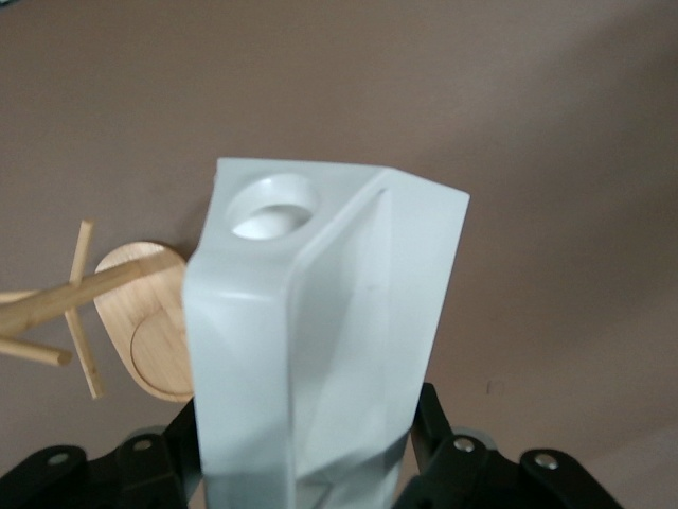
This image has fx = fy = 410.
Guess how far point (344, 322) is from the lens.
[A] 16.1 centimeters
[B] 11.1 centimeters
[B]
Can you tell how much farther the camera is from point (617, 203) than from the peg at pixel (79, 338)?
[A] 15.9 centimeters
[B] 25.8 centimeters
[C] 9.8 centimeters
[A]
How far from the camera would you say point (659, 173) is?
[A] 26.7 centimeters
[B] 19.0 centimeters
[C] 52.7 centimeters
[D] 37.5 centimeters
[C]
